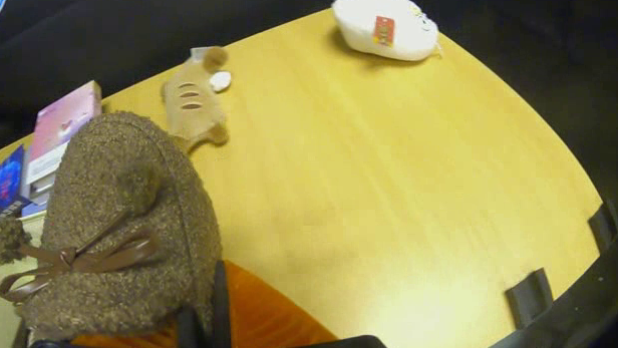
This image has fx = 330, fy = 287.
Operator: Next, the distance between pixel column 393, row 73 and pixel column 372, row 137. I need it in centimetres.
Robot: Around 17.1 centimetres, point to point.
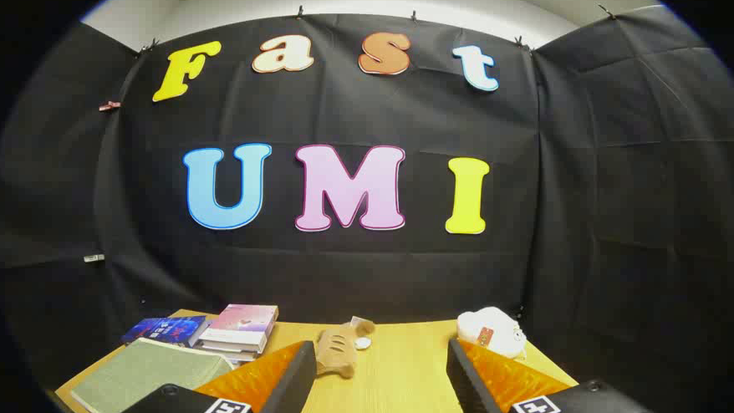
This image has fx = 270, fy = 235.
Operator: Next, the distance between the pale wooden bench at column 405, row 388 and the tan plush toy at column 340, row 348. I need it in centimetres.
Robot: Around 17.6 centimetres, point to point.
